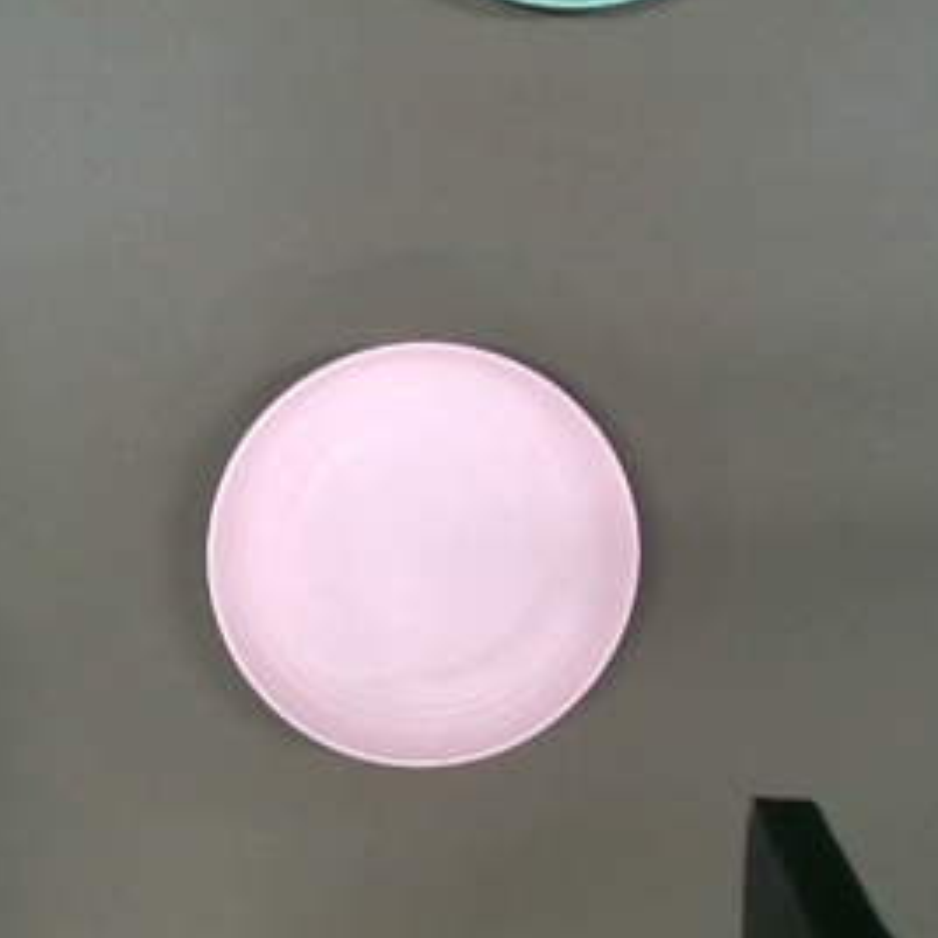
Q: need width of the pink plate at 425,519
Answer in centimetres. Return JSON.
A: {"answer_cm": 20.0}
